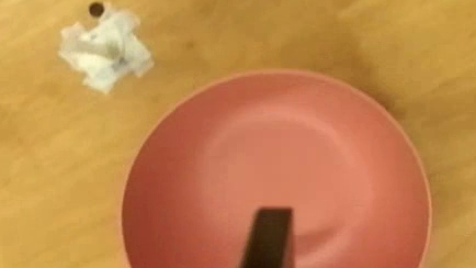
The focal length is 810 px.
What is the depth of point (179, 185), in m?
0.478
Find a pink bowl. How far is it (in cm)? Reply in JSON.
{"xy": [275, 140], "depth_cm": 48.7}
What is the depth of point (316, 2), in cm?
47.6
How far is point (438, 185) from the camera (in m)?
0.510
